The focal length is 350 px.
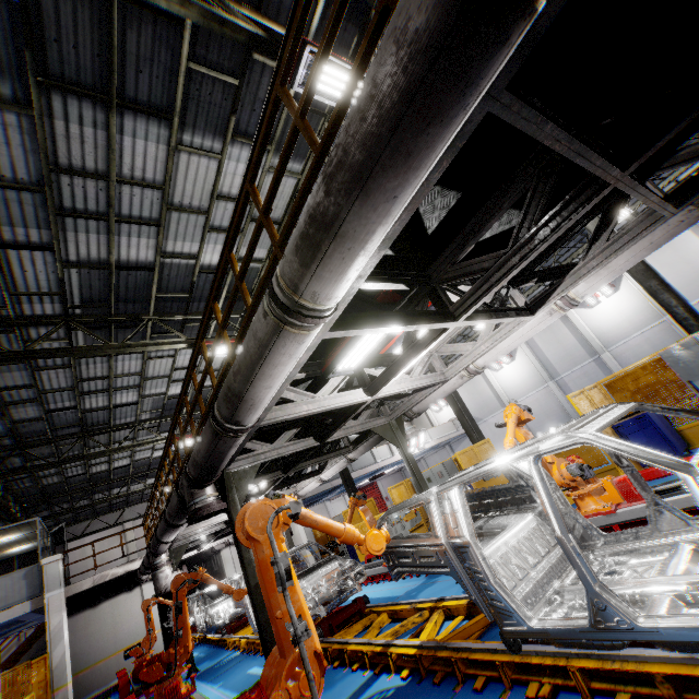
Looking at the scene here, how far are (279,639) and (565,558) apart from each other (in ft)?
10.9

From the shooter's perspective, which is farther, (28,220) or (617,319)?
(617,319)

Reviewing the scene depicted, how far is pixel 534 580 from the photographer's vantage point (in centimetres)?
370

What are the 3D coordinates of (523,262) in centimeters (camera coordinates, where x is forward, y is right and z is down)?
(355, 177, -88)

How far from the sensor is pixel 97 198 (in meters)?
6.92

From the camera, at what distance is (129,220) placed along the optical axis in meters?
7.52

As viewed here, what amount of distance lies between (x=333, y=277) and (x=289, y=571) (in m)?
2.39

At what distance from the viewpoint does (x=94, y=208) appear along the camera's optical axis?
23.1 feet

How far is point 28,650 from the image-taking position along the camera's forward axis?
19859 millimetres

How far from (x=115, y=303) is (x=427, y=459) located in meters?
33.2

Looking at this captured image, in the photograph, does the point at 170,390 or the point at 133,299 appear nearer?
the point at 133,299

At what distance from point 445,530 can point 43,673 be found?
17607 mm

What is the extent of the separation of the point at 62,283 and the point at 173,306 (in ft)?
8.72

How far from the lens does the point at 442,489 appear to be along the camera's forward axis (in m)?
3.74

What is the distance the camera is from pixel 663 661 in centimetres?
248

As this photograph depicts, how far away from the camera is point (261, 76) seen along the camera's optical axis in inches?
249

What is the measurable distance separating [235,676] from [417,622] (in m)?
5.23

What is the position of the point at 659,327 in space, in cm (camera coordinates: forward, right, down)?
(2086, 1848, -134)

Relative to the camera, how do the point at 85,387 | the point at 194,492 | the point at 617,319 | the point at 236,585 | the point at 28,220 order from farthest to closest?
the point at 617,319
the point at 85,387
the point at 236,585
the point at 28,220
the point at 194,492

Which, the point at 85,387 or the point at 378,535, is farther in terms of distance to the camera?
the point at 85,387

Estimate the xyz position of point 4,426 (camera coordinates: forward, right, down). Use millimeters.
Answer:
(11867, -11700, 2614)

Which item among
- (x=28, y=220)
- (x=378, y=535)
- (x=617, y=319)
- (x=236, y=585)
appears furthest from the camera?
(x=617, y=319)

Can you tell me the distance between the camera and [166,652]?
6918 mm
